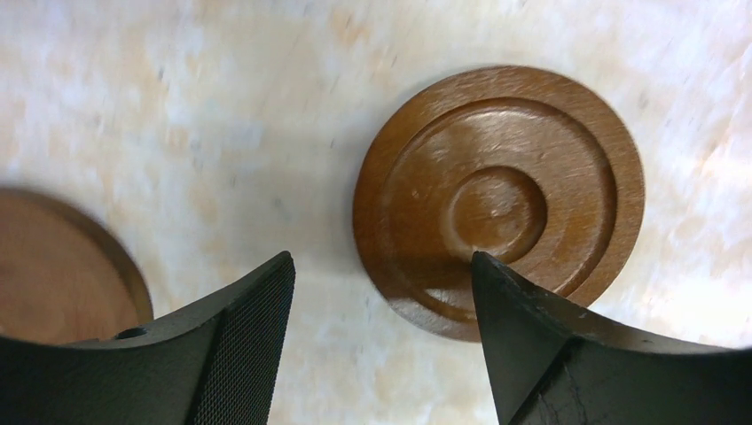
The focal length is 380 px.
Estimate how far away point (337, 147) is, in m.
0.149
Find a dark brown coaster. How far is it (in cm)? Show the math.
Pixel: (502, 168)
Edge pixels: (356, 242), (637, 153)
Apparent size = √((637 - 356)² + (242 - 153)²) = 295 px
Actual size ≈ 11.0 cm
Distance = focal length · actual size / apparent size = 380 · 11.0 / 295 = 14.2 cm
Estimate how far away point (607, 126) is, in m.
0.137
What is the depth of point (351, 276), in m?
0.165
